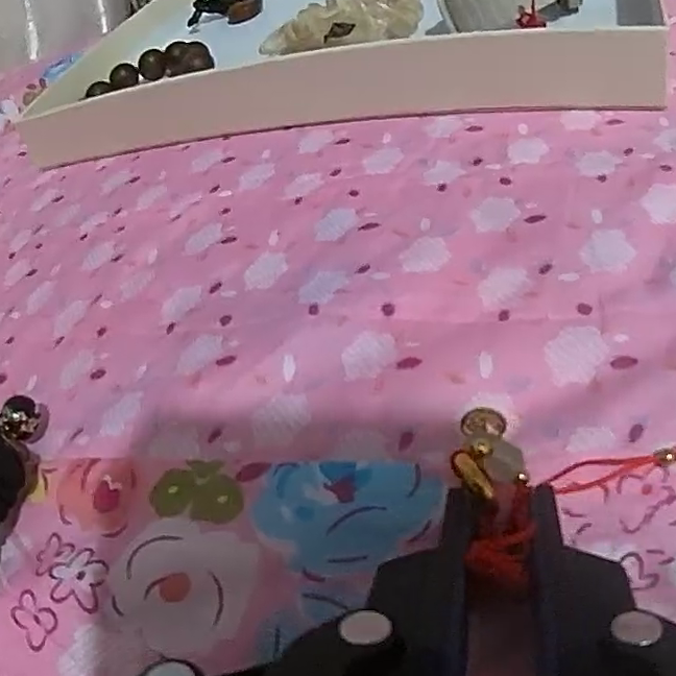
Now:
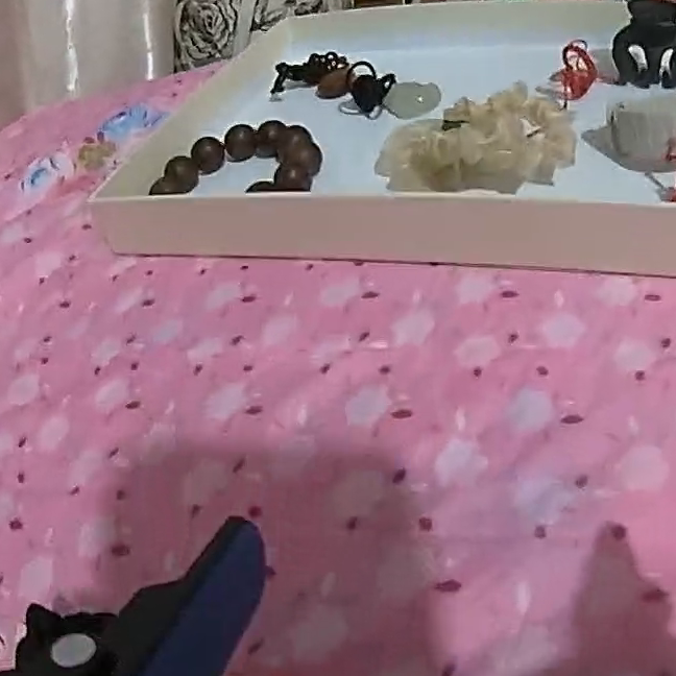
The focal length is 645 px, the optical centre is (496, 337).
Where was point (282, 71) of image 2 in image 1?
[199, 6]
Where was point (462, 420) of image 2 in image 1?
[275, 238]
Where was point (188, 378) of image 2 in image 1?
[75, 245]
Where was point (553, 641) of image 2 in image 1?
[307, 404]
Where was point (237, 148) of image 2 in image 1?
[148, 70]
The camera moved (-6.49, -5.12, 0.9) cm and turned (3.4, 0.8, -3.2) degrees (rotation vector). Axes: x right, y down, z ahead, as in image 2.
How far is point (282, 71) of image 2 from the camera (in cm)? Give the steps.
Match in image 1: (199, 6)
Lens distortion: too large to triangulate
Estimated depth ~ 38.6 cm
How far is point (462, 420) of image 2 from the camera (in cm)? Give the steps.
Match in image 1: (275, 238)
Lens distortion: too large to triangulate
Estimated depth ~ 19.8 cm
